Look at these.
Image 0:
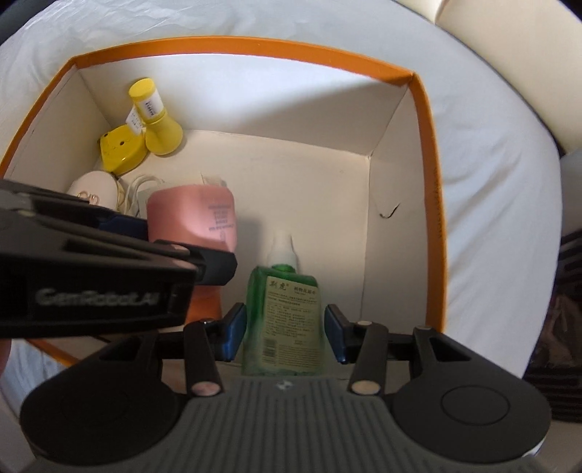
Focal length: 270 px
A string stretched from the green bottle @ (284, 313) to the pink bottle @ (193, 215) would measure 66 millimetres.
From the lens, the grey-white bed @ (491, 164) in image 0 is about 286 millimetres away.
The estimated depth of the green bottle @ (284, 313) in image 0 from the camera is 128 millimetres.
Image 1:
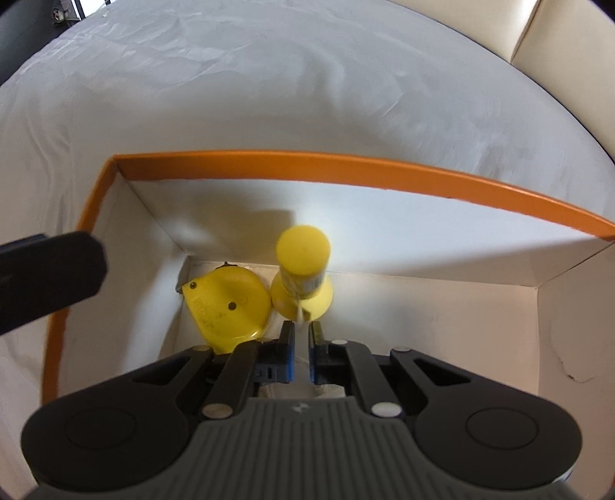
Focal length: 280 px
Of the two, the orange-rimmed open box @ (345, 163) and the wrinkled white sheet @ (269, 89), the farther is the wrinkled white sheet.
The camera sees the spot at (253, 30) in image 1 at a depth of 346 millimetres.
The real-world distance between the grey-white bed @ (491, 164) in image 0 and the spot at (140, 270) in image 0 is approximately 406 millimetres.
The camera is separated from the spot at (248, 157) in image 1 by 96 millimetres.
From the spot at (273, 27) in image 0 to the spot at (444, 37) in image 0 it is 391 millimetres.
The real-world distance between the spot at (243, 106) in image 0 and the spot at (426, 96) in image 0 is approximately 145 millimetres.
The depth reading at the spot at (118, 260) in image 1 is 114 millimetres.
